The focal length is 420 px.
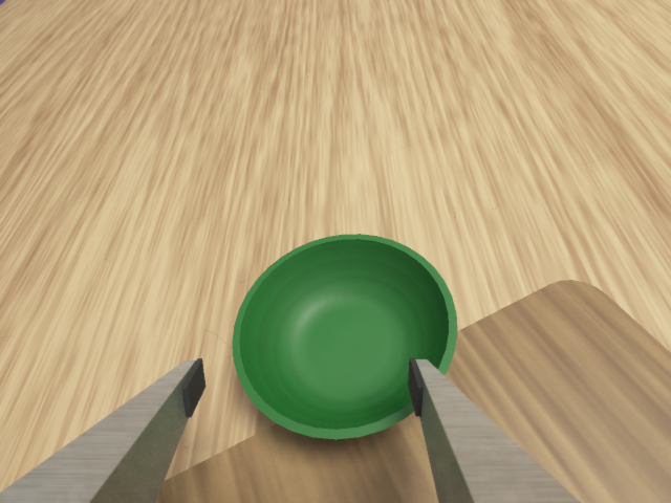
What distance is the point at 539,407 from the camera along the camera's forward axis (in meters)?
0.150

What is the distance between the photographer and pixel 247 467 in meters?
0.155

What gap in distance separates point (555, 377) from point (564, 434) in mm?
20

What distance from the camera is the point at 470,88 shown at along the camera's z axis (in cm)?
28.2

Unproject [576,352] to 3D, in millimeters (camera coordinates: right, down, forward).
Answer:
(93, 39, 160)

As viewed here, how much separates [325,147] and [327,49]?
0.438 ft

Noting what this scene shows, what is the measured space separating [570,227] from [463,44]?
192 millimetres

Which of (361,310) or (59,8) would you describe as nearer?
(361,310)

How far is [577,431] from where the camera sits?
0.143 meters

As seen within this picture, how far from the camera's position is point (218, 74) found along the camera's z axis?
36.1 centimetres

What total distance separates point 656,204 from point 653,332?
0.071 m

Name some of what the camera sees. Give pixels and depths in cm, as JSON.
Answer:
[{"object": "bowl", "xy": [342, 334], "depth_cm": 17.8}]

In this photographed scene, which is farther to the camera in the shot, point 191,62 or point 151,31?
point 151,31

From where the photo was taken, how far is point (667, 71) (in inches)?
10.06

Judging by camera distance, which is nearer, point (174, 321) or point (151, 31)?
point (174, 321)

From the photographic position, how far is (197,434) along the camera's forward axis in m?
0.168

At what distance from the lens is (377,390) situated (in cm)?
16.0

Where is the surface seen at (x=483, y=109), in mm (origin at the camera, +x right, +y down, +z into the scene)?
(95, -91, 265)
